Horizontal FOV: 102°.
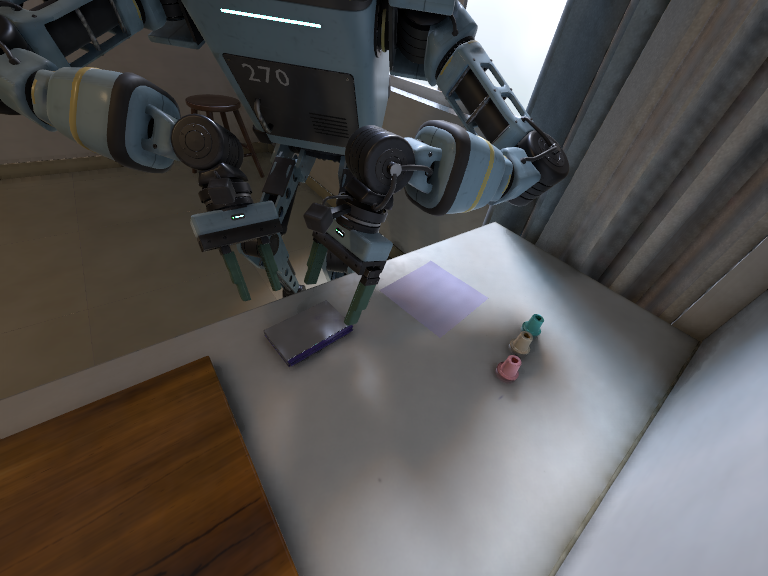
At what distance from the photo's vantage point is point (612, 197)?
0.646 metres

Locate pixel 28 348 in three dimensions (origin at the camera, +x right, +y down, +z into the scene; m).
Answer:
(-1.156, 0.197, 1.007)

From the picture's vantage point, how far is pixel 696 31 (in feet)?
1.727

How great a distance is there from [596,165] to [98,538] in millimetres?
965

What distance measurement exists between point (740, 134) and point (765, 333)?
34.1 cm

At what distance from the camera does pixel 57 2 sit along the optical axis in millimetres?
445

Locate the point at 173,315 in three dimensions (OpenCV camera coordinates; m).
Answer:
(-0.799, 0.104, 1.175)

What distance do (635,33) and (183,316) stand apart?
4.844 ft

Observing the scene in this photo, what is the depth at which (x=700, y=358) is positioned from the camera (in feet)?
1.669

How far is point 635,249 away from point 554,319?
0.254m

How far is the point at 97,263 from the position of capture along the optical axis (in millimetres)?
1334

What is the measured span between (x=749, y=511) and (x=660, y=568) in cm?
6.3

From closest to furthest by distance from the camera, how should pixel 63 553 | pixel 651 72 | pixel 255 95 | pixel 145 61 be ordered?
pixel 63 553, pixel 651 72, pixel 255 95, pixel 145 61

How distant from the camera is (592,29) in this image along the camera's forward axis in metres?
0.635

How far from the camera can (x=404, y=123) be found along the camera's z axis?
1.248 metres

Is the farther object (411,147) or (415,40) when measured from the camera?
(415,40)

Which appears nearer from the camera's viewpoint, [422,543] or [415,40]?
[422,543]

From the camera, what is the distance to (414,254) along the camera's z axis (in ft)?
2.300

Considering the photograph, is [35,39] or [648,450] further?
[35,39]

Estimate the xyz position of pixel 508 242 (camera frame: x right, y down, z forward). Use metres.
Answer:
(0.318, -0.116, 0.792)

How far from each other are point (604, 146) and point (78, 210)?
226.2cm

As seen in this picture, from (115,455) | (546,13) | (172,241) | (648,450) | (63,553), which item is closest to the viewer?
(63,553)

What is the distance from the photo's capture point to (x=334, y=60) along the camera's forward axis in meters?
0.576
